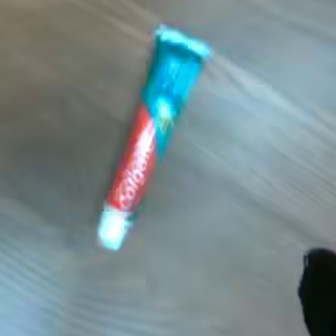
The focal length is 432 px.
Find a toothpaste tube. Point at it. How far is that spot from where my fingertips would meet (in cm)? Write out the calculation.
Where the fingertips would meet: pixel (100, 264), depth ≈ 9.5 cm
Toothpaste tube: pixel (146, 137), depth ≈ 27.9 cm
Ahead = object depth - fingertip depth = 27.9 - 9.5 = 18.4 cm
Right of the fingertips ≈ 2.8 cm
Down from the fingertips ≈ -1.8 cm
Total distance = sqrt(ahead^2 + right^2 + down^2) = sqrt(18.4^2 + 2.8^2 + (-1.8)^2) = 18.7 cm
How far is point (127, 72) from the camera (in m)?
0.293
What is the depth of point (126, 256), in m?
0.300
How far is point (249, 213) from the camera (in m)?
0.292
